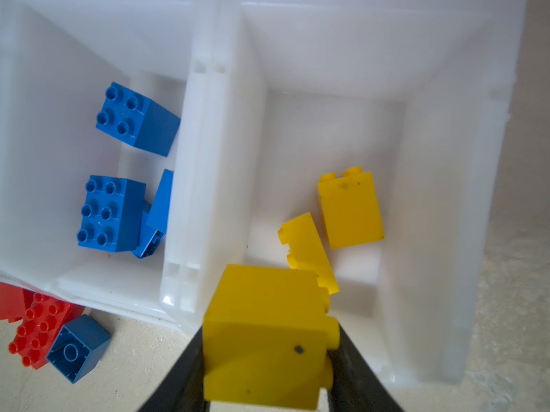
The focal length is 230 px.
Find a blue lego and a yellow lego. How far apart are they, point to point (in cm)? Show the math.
Blue lego: pixel (133, 119), depth ≈ 15.2 cm
Yellow lego: pixel (271, 333), depth ≈ 7.4 cm
Gap in the image plane ≈ 12.8 cm
Depth gap = 15.2 - 7.4 = 7.8 cm
Straight-line distance = √(gap in the image plane² + depth gap²) = √(12.8² + 7.8²) = 15.0 cm
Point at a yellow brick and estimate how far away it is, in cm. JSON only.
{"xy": [298, 233], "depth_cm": 14.3}
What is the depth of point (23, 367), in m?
0.219
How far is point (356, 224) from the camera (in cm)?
13.7
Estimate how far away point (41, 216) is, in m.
0.145
